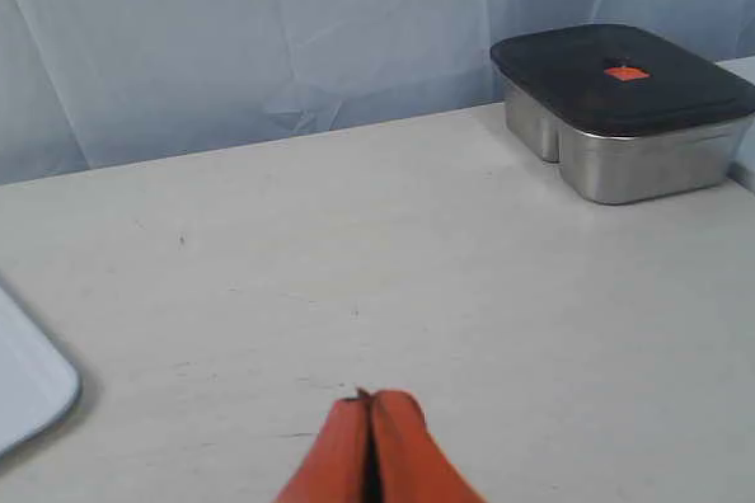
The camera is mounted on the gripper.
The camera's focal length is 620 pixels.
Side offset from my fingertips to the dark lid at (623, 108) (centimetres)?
Right: 19.0 centimetres.
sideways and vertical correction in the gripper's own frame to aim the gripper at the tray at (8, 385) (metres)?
Left: 0.220 metres; down: 0.126 metres.
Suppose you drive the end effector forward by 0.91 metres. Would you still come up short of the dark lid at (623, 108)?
No.
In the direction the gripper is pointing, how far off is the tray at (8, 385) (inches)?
Approximately 9.5 inches.
